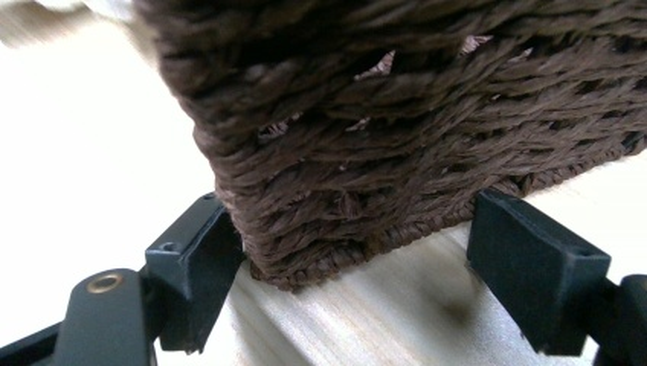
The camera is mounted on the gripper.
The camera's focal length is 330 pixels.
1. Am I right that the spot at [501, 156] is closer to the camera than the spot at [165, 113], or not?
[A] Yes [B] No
A
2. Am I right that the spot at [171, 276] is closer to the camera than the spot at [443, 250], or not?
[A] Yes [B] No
A
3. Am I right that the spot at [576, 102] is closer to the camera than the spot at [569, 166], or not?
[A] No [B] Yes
B
